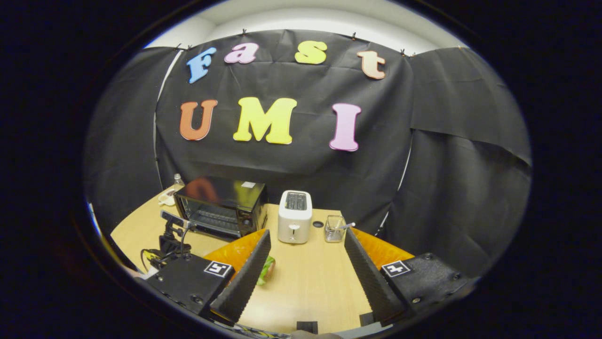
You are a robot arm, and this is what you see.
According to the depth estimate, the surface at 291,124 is 0.774 m from the camera.
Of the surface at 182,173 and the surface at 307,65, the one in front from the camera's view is the surface at 307,65.
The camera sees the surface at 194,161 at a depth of 0.800 m.
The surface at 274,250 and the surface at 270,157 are 0.542 m apart.
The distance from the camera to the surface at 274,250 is 0.490 m.
